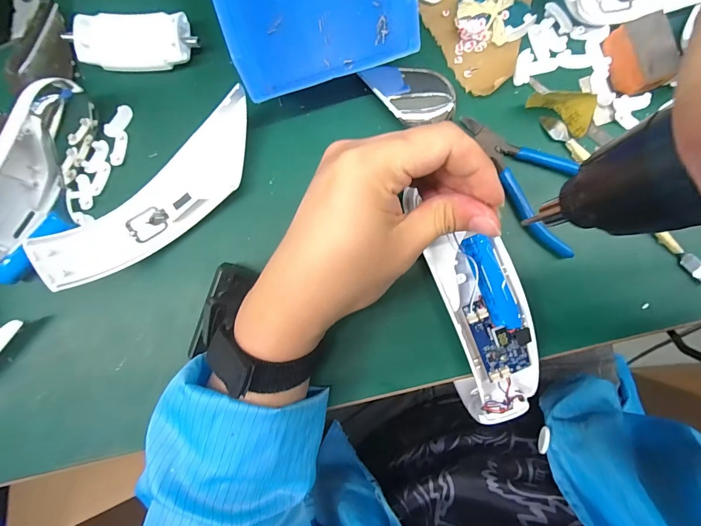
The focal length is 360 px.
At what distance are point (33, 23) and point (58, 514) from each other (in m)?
0.906

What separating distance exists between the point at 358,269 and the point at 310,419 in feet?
0.363

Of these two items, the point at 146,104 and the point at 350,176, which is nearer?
the point at 350,176

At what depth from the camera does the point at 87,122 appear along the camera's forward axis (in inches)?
10.97

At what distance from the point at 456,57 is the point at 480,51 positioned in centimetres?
1.8

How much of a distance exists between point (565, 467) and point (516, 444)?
4.6cm

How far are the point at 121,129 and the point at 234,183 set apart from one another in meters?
0.110

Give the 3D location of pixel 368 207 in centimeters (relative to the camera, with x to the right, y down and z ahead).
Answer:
(0.8, -2.5, 16.6)

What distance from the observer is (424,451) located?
0.312m

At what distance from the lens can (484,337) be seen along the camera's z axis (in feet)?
0.808

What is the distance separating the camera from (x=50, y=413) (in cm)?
28.0

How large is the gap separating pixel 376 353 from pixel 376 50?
0.231 metres

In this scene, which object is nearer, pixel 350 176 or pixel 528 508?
pixel 350 176

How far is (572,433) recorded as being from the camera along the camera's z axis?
260 millimetres

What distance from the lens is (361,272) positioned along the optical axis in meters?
0.178

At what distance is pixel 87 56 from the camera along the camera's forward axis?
27.5cm

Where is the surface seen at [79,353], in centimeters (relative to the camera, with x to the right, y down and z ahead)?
(-20.9, 7.0, 27.9)

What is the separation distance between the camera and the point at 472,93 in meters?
0.273

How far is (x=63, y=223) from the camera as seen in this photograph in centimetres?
26.9

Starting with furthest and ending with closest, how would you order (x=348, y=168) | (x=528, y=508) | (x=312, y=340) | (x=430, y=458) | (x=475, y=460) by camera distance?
(x=430, y=458) > (x=475, y=460) > (x=528, y=508) > (x=312, y=340) > (x=348, y=168)

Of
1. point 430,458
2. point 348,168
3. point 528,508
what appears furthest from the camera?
point 430,458

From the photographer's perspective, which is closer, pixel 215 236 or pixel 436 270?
pixel 436 270

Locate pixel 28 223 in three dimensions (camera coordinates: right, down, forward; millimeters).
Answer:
(-254, -31, 285)
